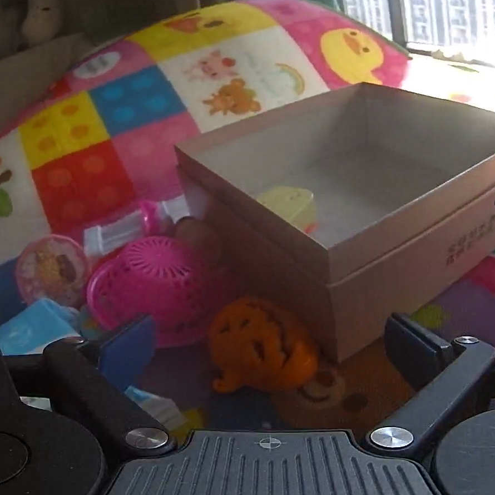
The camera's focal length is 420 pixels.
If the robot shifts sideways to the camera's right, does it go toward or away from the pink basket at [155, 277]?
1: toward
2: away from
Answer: 2
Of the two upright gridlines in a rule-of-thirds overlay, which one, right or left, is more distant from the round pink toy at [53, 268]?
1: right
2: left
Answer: 1
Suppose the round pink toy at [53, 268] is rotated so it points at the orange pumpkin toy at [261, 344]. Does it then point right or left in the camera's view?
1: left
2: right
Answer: 2
